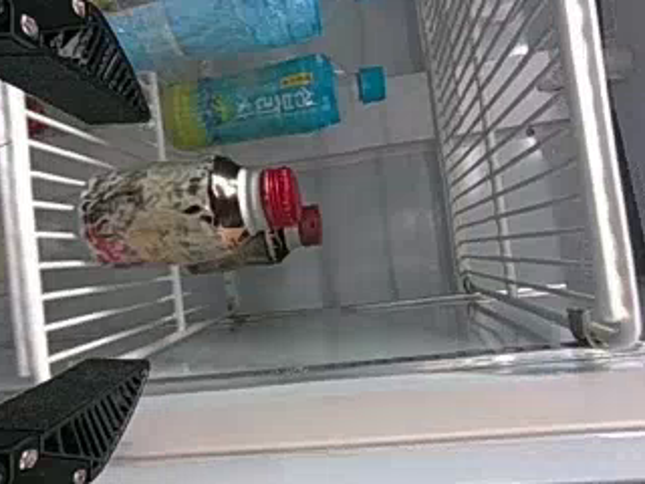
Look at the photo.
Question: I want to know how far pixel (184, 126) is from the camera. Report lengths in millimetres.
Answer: 389 millimetres from the camera.

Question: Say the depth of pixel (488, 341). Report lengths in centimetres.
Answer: About 26.7 centimetres from the camera.

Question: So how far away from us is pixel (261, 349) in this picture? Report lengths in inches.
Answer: Roughly 12.7 inches.

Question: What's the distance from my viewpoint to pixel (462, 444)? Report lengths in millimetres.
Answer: Estimated at 146 millimetres.

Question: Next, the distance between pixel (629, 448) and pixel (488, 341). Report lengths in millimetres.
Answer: They're about 136 millimetres apart.

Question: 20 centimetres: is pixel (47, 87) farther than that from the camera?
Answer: no

